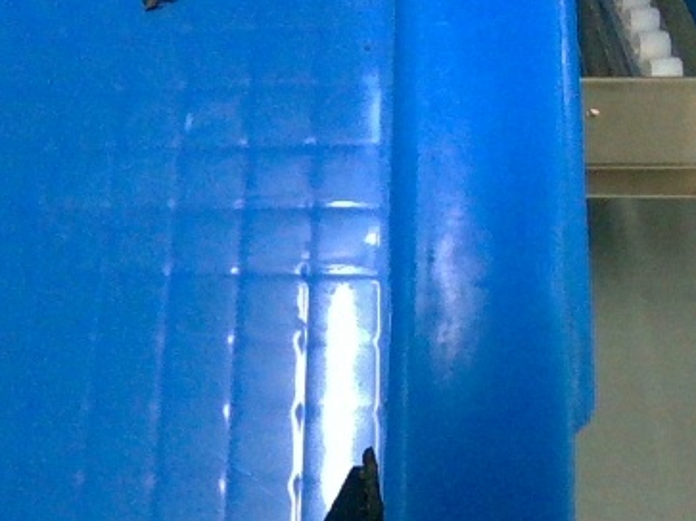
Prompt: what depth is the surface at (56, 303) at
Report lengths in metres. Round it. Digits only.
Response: 0.24

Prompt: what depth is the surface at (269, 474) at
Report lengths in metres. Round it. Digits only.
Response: 0.22

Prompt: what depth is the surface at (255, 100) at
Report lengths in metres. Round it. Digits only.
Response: 0.25

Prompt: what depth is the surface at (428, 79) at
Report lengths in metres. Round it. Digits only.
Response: 0.07

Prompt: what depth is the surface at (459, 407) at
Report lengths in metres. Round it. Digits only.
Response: 0.07

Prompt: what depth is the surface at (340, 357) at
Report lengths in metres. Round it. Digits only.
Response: 0.23

